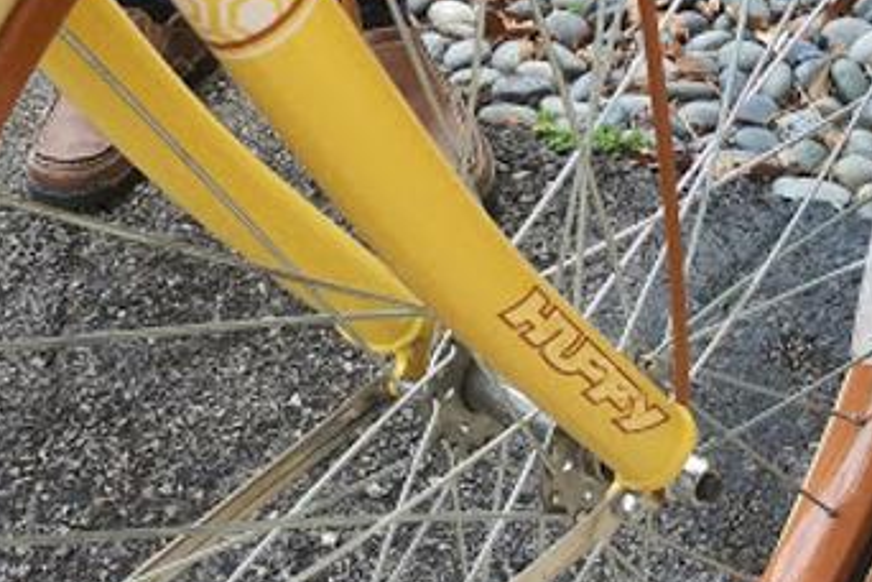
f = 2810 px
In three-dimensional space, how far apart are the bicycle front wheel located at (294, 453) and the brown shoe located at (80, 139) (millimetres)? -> 519 mm
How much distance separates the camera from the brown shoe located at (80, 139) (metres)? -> 1.520 m
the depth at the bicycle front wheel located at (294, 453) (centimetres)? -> 103.8 cm
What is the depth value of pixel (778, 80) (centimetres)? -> 154.4 cm
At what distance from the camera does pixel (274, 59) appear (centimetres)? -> 80.6 cm
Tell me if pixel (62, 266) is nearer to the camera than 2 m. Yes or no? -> Yes
